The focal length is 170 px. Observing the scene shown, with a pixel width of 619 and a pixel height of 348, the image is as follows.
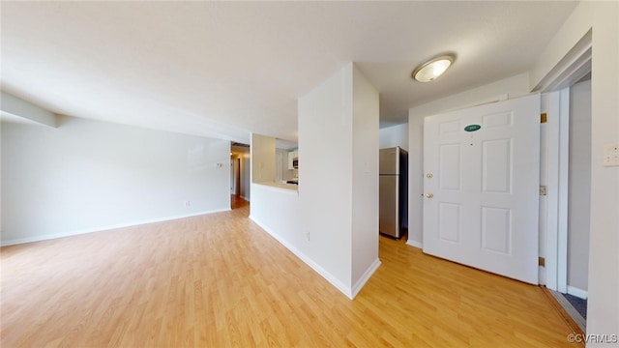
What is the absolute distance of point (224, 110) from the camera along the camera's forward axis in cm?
275

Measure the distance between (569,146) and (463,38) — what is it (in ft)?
4.78

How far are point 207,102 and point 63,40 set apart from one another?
4.01 feet

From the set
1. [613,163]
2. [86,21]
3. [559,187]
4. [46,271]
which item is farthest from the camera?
[46,271]

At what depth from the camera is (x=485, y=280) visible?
1.79 m

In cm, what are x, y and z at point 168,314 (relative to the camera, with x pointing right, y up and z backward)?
(-116, -116, -140)

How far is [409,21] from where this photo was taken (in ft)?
3.77

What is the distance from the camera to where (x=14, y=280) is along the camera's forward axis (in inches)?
73.4

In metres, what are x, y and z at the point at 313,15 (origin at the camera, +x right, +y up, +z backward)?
(0.03, 1.02, -1.10)

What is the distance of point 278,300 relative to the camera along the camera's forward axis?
5.10 ft

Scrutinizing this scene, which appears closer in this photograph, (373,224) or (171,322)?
(171,322)

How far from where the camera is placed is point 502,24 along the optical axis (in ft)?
3.89

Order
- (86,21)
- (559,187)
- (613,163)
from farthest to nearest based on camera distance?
(559,187)
(86,21)
(613,163)

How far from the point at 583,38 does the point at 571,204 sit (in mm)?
1405

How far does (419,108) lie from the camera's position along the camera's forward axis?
254 cm

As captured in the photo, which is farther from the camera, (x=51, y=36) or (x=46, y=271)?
(x=46, y=271)

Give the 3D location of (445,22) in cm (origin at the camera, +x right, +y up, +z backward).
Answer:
(92, 103, -116)

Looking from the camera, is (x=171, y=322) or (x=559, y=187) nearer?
(x=171, y=322)

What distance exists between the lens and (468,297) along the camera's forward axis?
1556mm

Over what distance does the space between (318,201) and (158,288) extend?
73.1 inches

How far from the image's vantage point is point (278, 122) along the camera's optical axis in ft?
11.0

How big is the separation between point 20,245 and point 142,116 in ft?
9.35

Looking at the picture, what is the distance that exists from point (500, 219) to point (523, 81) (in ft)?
4.81
